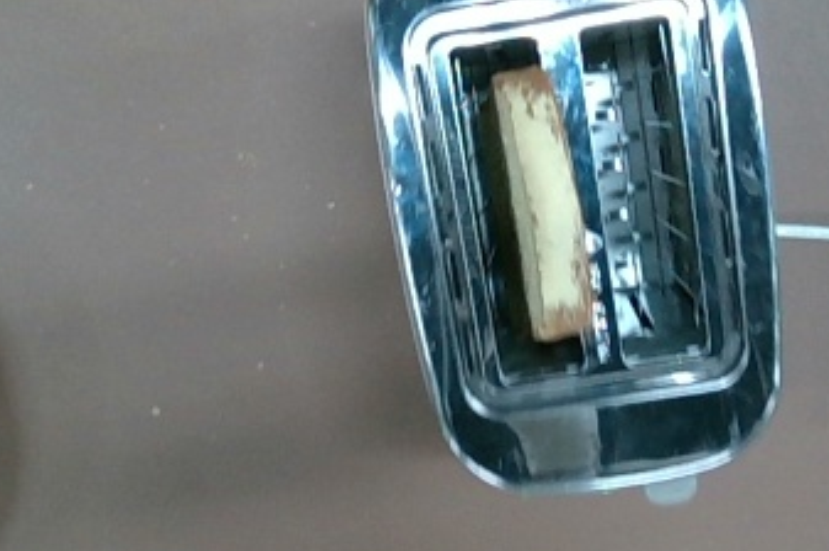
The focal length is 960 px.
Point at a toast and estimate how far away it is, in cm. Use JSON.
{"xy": [539, 202], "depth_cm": 36.8}
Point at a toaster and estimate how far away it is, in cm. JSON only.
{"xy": [571, 453], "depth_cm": 40.4}
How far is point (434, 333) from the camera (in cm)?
39.9
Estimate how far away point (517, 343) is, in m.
0.409
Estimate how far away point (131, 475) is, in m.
0.599
